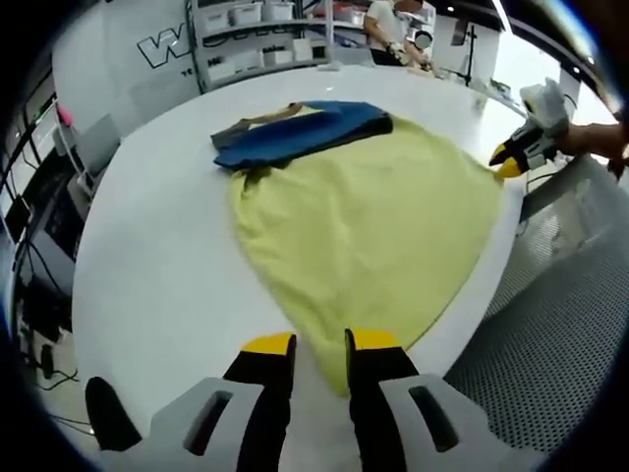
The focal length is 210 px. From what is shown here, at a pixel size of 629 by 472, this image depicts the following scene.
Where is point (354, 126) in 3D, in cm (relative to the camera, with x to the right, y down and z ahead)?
(5.6, -17.1, 29.1)

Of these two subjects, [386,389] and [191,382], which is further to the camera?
[191,382]

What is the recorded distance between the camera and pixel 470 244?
167mm

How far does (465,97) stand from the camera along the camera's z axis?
2.188ft

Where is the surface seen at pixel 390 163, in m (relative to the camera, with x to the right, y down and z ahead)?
(0.092, -0.092, 0.244)

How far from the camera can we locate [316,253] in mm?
167

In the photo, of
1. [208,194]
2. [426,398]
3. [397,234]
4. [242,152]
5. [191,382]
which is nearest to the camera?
[426,398]

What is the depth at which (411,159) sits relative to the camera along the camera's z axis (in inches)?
9.87

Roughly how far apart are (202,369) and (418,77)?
148.7 cm

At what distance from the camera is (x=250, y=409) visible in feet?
0.151

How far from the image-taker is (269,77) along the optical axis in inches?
30.89

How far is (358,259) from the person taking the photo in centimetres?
16.2

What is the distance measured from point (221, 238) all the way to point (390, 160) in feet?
0.723

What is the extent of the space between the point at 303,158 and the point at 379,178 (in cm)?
9.8

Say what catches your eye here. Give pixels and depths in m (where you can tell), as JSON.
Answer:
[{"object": "table stand shelves", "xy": [255, 39]}, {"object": "yellow garment", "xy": [363, 216], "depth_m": 0.189}, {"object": "white table", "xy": [147, 255], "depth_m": 0.174}, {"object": "person", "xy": [387, 25]}, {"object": "folded blue garment", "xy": [300, 129], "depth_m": 0.288}]

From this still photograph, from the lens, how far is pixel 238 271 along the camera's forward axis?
162mm

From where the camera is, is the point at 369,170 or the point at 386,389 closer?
the point at 386,389

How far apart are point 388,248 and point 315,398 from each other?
0.128m
